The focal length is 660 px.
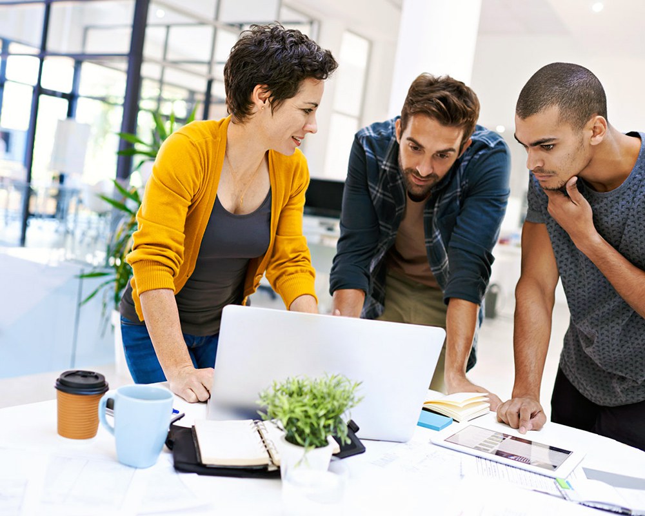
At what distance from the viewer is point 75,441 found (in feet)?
3.55

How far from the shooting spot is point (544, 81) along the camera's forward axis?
62.3 inches

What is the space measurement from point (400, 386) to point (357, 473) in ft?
0.58

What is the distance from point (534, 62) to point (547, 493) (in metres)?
9.81

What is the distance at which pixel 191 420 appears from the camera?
1.22 metres

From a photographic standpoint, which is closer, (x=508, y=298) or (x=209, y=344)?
(x=209, y=344)

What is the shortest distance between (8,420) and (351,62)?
33.1 ft

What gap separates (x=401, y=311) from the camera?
2354mm

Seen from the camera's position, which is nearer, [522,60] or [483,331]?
[483,331]

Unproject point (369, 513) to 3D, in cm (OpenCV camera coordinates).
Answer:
(7, 37, 95)

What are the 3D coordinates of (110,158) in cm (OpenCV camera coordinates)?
(-230, -108, 718)

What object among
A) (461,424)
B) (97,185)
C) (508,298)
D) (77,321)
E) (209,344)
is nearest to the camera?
(461,424)

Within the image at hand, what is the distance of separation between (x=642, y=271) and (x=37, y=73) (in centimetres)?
732

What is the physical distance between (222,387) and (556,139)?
978 millimetres

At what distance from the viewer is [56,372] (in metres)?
3.87

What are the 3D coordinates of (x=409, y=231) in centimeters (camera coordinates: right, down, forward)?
(29, -9, 221)

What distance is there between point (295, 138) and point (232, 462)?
2.77 feet

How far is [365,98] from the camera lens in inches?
433

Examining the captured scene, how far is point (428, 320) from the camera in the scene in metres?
2.32

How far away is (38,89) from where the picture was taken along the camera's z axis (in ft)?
24.2

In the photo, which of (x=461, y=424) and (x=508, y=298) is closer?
(x=461, y=424)

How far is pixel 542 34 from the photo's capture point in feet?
32.3

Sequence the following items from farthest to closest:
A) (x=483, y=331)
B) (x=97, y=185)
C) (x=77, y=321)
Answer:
(x=483, y=331) → (x=97, y=185) → (x=77, y=321)
